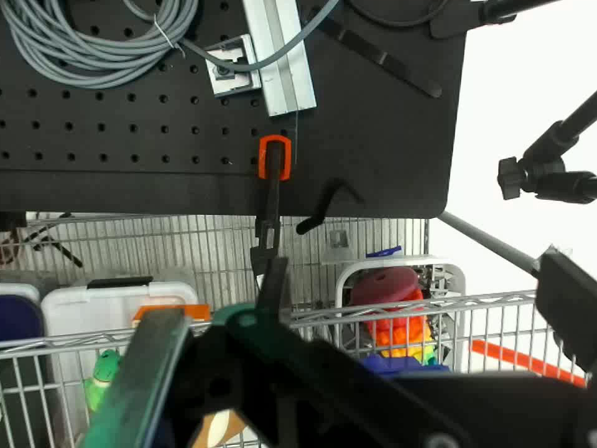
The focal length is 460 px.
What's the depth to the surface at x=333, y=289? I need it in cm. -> That's 120 centimeters.
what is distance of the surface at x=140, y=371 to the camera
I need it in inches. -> 4 inches.
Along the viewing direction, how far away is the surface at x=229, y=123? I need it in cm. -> Maybe 40 centimeters.
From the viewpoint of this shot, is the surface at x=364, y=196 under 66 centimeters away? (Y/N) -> Y
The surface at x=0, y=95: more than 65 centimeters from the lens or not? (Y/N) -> N
